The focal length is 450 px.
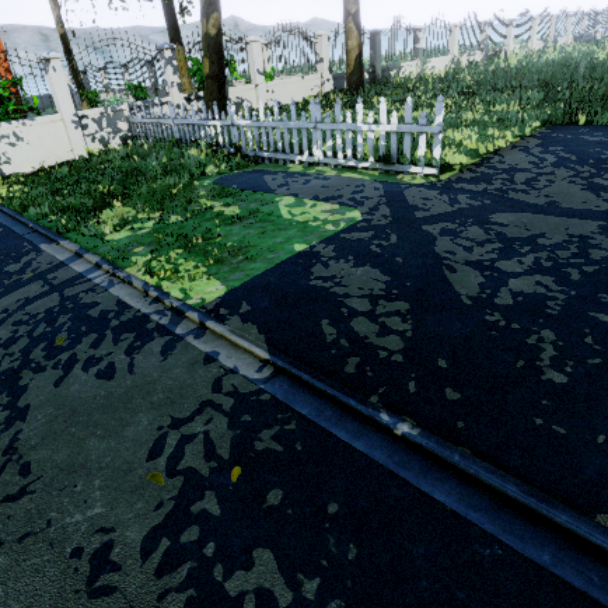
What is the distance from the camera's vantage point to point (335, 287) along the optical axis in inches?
161

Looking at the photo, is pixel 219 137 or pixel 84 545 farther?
pixel 219 137

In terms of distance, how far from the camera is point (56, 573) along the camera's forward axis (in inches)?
77.4

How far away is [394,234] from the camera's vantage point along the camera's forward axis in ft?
16.3

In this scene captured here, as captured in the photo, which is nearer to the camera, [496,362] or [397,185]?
[496,362]

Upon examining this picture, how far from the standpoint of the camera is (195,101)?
13.9 metres

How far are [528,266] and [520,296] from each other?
1.79 ft

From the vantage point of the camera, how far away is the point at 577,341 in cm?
310

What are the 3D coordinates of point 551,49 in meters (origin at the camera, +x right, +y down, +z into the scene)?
(12.83, -13.27, 24.13)

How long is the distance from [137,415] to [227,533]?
1105 mm

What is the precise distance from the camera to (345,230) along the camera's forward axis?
5.24 metres

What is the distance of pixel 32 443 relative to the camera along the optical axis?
269 cm

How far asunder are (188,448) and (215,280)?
7.39 feet

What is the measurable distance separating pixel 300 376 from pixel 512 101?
9.97m

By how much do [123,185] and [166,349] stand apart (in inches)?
224

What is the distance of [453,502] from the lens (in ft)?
7.22

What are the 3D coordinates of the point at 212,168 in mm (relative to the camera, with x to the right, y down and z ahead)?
(-1831, -2672, 8775)

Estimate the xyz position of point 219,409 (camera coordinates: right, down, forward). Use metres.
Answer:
(-0.55, 0.68, 2.87)

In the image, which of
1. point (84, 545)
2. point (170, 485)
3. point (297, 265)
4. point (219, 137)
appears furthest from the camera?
point (219, 137)

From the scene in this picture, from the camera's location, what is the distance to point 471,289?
12.5ft

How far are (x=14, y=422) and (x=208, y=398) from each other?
129 centimetres

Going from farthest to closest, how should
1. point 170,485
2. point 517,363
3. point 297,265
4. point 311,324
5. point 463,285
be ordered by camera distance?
point 297,265 → point 463,285 → point 311,324 → point 517,363 → point 170,485

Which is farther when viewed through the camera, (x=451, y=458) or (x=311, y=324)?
(x=311, y=324)
